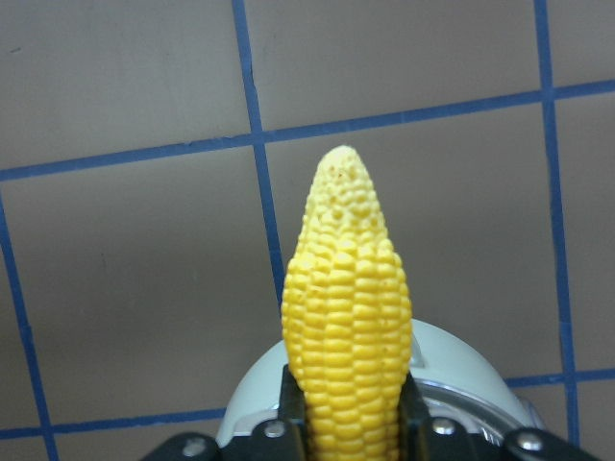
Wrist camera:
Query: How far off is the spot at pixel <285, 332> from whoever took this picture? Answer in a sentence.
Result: Relative to the camera, the spot at pixel <285, 332> sits at a depth of 13.7 centimetres.
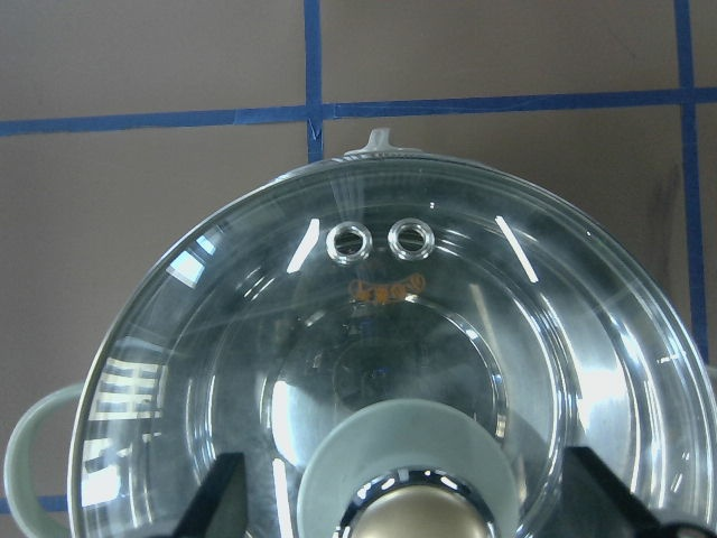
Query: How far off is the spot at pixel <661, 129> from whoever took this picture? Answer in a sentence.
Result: Relative to the camera, the spot at pixel <661, 129> sits at a depth of 33.1 centimetres.
